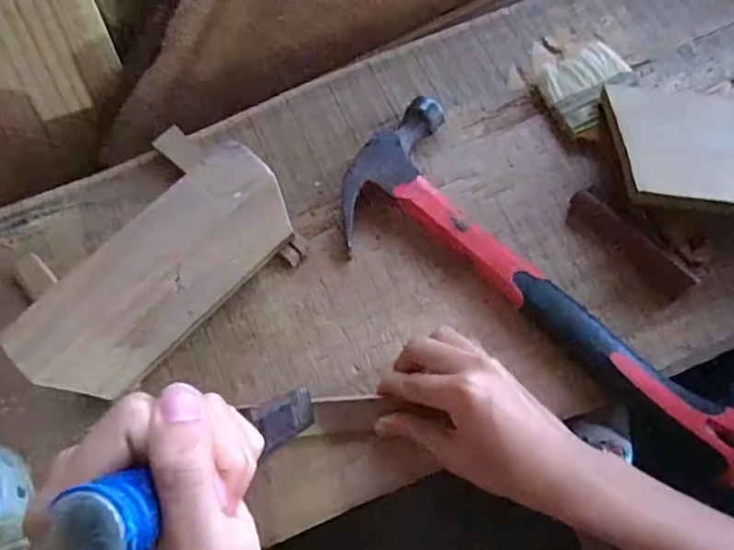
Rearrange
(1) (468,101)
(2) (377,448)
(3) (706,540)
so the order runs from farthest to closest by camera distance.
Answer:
(1) (468,101) → (2) (377,448) → (3) (706,540)

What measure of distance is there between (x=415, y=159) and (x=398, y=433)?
0.678 feet

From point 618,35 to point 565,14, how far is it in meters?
0.046

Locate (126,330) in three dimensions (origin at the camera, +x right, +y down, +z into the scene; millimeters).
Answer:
(-136, 32, 333)

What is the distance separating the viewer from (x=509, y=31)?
49.0 centimetres

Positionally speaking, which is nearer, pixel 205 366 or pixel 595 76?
pixel 205 366

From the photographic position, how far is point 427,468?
36.7 centimetres

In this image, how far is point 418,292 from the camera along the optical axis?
425 millimetres

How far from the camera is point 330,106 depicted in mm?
468

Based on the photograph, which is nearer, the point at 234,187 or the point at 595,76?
the point at 234,187

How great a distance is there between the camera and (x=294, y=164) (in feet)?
1.480

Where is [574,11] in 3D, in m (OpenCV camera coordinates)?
(0.174, -0.220, 0.490)

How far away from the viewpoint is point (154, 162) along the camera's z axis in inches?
17.71

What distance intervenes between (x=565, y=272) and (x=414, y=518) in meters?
0.419

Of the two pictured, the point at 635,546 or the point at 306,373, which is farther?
the point at 306,373

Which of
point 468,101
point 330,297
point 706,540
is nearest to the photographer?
point 706,540

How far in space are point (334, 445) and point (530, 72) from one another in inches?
12.88

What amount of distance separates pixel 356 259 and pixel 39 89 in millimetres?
312

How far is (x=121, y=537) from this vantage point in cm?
16.3

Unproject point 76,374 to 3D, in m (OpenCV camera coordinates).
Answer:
(-0.159, 0.054, 0.322)

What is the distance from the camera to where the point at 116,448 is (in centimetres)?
18.8

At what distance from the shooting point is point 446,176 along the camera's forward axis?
17.77 inches

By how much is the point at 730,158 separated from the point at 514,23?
0.656 ft
